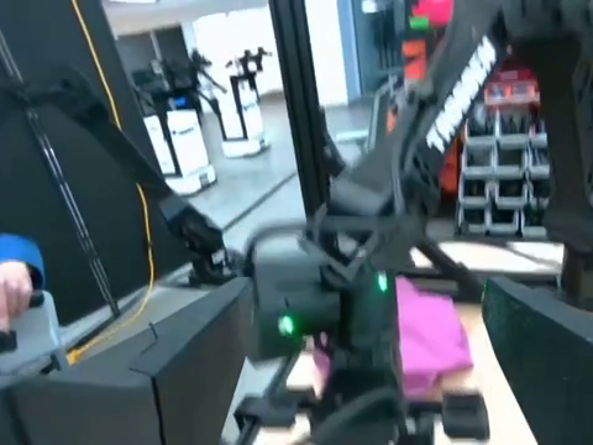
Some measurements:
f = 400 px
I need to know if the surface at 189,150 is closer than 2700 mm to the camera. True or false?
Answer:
false
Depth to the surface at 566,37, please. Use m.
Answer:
approx. 0.329 m
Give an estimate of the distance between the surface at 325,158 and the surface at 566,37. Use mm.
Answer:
approx. 303 mm
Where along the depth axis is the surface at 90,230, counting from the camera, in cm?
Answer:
approx. 223.1 cm
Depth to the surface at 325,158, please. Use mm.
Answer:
approx. 550 mm
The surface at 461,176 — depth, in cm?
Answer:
approx. 207.3 cm
